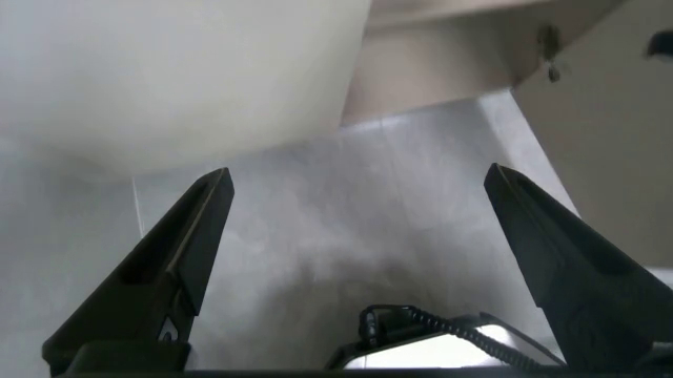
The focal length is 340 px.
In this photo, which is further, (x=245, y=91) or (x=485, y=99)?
(x=485, y=99)

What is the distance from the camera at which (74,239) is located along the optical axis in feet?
1.641

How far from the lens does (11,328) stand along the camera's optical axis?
0.373 m

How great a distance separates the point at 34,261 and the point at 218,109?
11.81 inches

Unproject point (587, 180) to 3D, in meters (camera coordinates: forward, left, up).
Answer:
(0.614, -0.464, 0.024)

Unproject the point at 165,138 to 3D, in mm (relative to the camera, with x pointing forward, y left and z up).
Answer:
(463, 233, 76)

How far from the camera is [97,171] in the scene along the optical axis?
1.661 feet

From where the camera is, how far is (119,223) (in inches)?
24.82

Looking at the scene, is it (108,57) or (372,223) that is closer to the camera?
(108,57)

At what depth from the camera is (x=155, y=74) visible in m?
0.326

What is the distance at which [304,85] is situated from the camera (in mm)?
432

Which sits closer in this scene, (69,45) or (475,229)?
(69,45)

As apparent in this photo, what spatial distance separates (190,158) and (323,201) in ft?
0.987

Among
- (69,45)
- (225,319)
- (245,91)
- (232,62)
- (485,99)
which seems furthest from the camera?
(485,99)

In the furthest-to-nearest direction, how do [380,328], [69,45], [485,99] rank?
[485,99] > [380,328] > [69,45]

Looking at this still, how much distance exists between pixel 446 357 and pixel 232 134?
1.507ft

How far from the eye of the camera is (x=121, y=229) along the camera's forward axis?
635 mm

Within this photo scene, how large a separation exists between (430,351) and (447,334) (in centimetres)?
3.5

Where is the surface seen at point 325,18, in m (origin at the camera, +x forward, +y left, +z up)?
(0.317, 0.009, 0.165)

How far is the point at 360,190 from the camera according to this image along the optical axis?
2.528ft

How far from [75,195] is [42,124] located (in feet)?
0.674

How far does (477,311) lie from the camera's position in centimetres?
75.2

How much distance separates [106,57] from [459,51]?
0.657m
